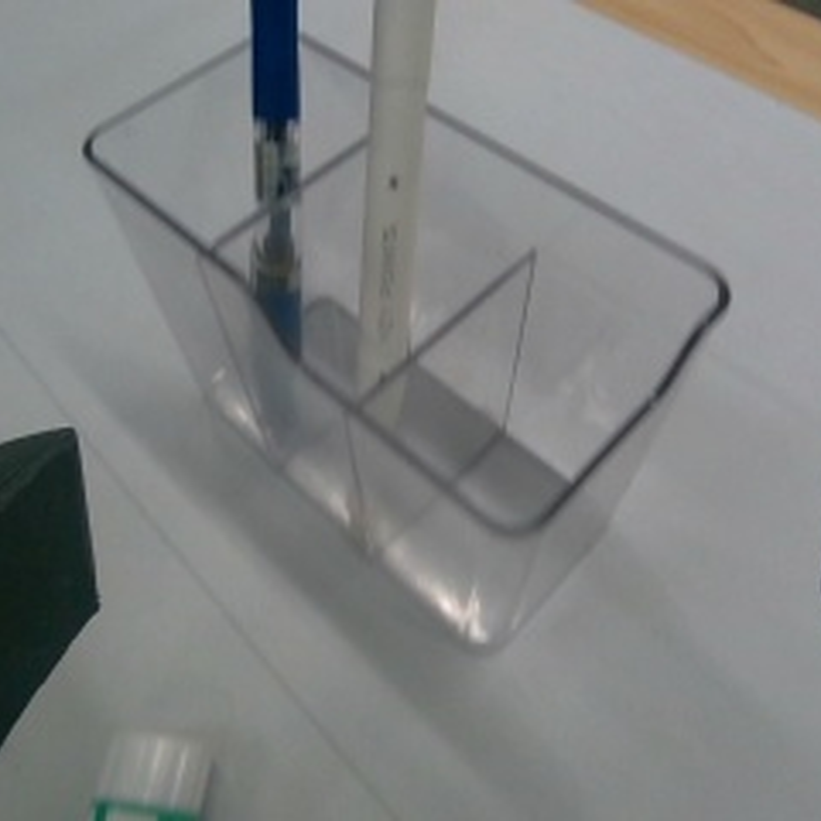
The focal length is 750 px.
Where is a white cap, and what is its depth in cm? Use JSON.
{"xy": [155, 767], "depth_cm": 16.6}
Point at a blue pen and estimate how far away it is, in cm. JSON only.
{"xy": [275, 258], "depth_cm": 17.2}
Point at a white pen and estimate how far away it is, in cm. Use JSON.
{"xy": [388, 76], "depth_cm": 15.6}
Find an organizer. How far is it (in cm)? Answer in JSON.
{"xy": [466, 463], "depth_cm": 22.8}
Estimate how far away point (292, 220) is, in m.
0.165
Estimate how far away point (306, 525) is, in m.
0.221
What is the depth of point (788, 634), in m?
0.197
